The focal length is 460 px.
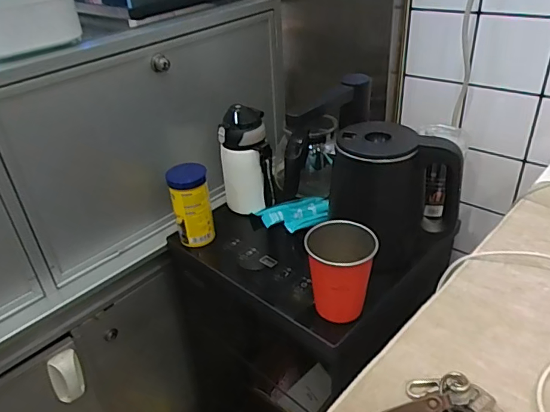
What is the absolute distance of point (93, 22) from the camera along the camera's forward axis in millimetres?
692

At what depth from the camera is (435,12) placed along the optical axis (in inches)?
26.78

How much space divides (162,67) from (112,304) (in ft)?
1.27

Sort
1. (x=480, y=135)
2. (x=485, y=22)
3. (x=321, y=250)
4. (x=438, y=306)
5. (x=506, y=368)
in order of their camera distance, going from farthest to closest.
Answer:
(x=480, y=135) > (x=485, y=22) > (x=321, y=250) > (x=438, y=306) > (x=506, y=368)

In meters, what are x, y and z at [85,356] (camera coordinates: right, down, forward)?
(-0.320, 0.254, 0.763)

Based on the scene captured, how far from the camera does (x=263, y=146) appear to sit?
27.27 inches

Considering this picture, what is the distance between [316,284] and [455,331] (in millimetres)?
170

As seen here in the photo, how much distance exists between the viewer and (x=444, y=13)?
673mm

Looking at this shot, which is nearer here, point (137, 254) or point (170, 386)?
point (137, 254)

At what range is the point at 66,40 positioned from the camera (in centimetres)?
57.5

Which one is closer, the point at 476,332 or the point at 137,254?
the point at 476,332

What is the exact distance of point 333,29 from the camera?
759mm

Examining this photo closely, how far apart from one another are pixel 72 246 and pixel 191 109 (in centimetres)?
27.4

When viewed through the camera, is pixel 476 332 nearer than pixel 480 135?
Yes

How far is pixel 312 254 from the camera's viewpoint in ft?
1.69

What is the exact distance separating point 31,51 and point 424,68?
1.838 feet

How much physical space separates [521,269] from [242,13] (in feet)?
1.82

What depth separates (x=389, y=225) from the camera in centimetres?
60.8

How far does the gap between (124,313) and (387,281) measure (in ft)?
1.43

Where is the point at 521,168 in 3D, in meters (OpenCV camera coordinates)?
(0.368, -0.057, 0.707)

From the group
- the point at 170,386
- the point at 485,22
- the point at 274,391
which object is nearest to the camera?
the point at 485,22

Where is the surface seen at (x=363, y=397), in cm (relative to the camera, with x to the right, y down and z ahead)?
(6.7, 14.7, 35.7)

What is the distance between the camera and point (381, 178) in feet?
1.92
